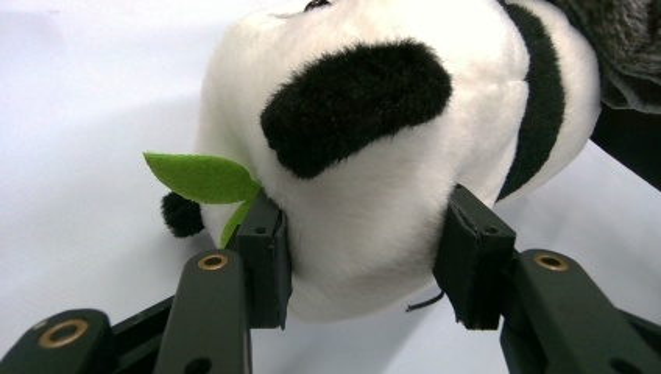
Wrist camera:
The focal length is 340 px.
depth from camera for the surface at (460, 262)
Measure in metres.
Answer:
Approximately 0.080 metres
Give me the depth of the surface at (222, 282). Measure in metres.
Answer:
Approximately 0.064 metres
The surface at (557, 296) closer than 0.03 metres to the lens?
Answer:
No
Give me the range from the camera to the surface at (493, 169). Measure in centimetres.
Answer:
Approximately 10.5 centimetres
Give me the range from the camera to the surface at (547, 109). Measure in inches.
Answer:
Approximately 5.5 inches
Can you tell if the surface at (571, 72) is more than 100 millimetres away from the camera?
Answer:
Yes
